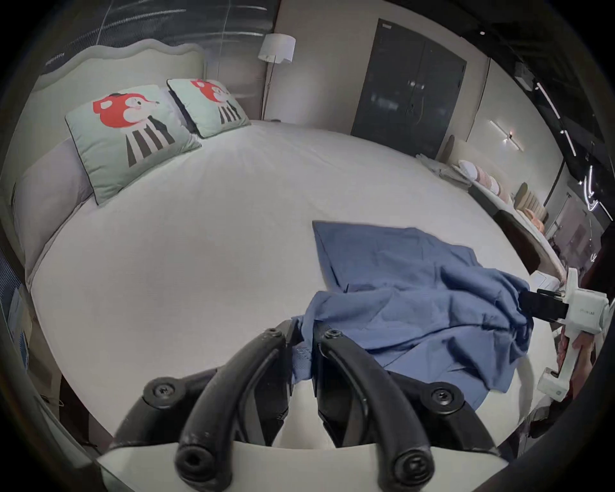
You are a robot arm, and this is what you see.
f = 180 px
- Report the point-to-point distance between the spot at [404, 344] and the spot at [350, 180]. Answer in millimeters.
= 412
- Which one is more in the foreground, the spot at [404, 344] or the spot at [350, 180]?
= spot at [404, 344]
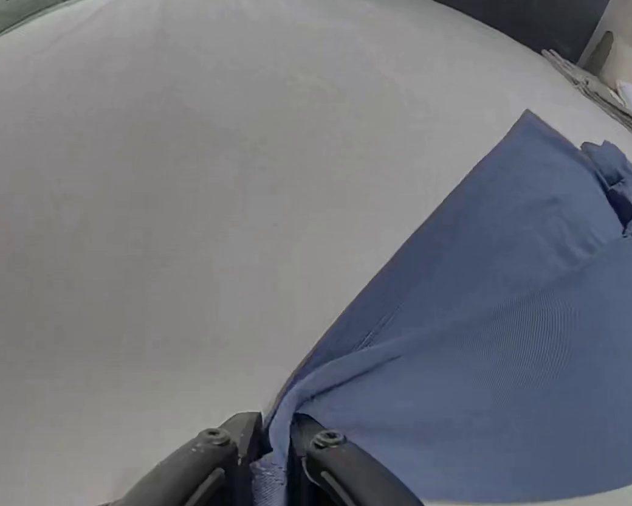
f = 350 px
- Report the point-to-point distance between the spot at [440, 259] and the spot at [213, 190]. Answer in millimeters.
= 130
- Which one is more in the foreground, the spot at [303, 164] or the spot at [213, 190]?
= spot at [213, 190]
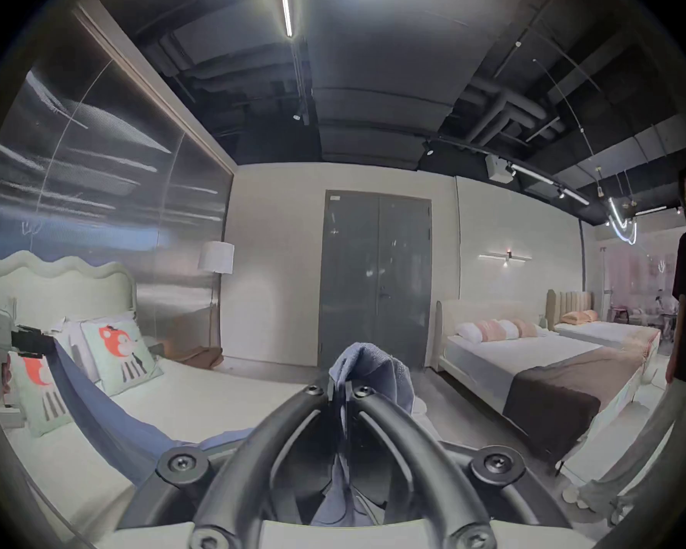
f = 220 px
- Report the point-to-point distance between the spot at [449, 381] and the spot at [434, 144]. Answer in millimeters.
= 3393
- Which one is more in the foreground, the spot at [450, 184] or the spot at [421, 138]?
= spot at [421, 138]
